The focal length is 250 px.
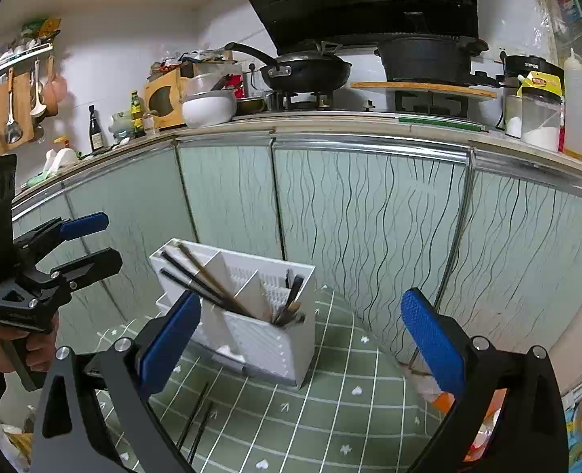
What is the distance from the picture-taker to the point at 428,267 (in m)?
0.490

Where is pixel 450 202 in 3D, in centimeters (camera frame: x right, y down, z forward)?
(30.8, -6.2, 40.4)

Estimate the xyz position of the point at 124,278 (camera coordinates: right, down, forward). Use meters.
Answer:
(-0.604, 0.158, 0.742)

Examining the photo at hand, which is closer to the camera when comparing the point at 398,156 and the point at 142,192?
the point at 398,156

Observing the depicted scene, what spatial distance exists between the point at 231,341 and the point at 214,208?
1.968 ft

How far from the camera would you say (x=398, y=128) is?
1.320ft

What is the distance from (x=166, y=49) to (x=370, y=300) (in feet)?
5.388

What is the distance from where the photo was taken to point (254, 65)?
42.86 inches

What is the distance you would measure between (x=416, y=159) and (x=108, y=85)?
1.430 m

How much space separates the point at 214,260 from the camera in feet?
1.078

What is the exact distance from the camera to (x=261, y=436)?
258 mm

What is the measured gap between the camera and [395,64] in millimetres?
526

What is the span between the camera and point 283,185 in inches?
24.52

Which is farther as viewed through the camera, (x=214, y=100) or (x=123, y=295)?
(x=123, y=295)

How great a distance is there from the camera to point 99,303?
65.8cm

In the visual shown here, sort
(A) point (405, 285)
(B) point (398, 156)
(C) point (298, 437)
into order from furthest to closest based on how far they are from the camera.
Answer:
(A) point (405, 285), (B) point (398, 156), (C) point (298, 437)

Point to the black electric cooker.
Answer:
(532,65)

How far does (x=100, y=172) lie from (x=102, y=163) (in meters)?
0.028
